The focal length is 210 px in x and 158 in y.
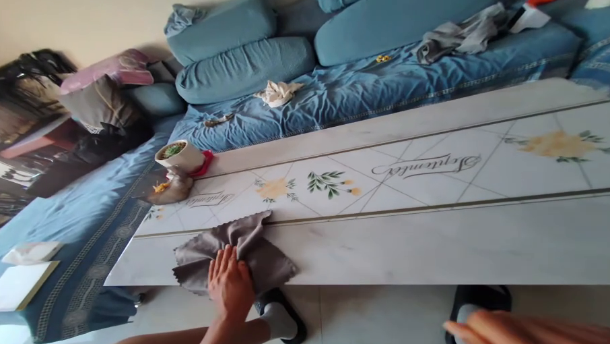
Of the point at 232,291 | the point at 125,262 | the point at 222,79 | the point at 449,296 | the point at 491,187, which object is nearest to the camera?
the point at 232,291

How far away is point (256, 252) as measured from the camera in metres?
0.408

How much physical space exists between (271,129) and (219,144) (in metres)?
0.306

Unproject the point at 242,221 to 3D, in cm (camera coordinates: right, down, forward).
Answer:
(-15.7, 16.6, 50.1)

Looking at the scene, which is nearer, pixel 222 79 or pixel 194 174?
pixel 194 174

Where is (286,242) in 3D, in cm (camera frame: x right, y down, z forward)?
(-4.0, 20.2, 42.6)

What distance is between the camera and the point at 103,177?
116.7 cm

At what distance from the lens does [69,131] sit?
1.647 metres

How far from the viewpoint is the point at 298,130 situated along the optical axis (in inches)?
40.91

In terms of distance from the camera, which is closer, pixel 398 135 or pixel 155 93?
pixel 398 135

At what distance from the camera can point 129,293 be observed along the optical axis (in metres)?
0.753

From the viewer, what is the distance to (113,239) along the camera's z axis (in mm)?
803

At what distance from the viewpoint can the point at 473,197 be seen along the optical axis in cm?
40.6

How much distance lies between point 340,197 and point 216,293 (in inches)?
14.23

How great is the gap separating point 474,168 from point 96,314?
135.3 centimetres

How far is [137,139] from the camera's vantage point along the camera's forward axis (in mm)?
1436

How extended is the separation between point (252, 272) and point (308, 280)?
116mm

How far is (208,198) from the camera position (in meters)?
0.636

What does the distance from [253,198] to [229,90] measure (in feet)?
3.740

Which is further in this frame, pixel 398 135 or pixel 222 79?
pixel 222 79

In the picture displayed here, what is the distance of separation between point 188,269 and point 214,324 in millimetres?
159

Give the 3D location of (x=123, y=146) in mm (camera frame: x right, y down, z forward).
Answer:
(-1146, -211, 1326)

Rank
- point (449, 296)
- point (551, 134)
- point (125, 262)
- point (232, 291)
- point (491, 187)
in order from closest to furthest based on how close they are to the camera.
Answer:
point (232, 291) → point (491, 187) → point (551, 134) → point (125, 262) → point (449, 296)
